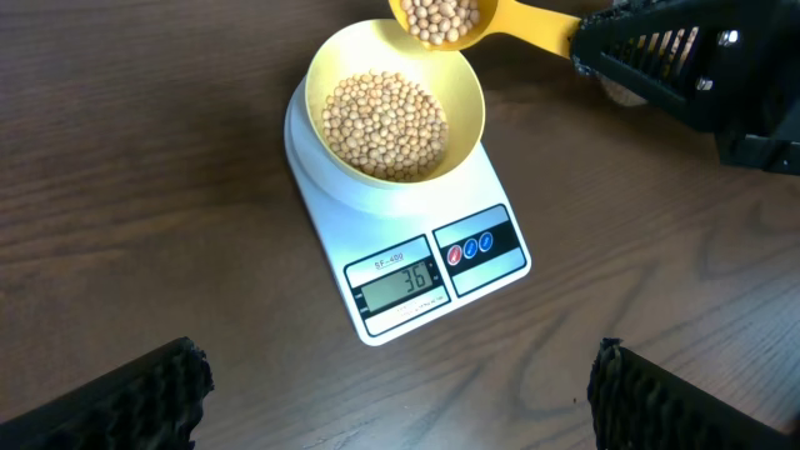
[request] Which is nearer the fingertip pads, the yellow scoop seen at (543, 26) or the pale yellow bowl seen at (370, 45)?
[reply] the yellow scoop
[request] Robot, how far are your fingertips from the white scale seen at (423, 243)?
[reply] ~8.4 inches
